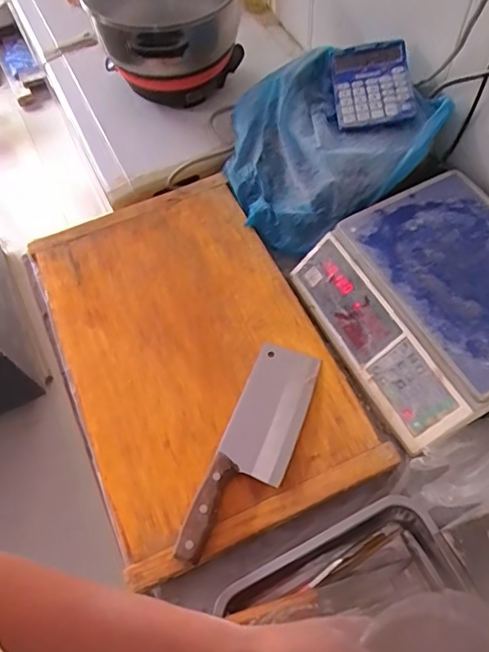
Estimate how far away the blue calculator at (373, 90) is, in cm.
76.5
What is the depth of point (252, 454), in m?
0.61
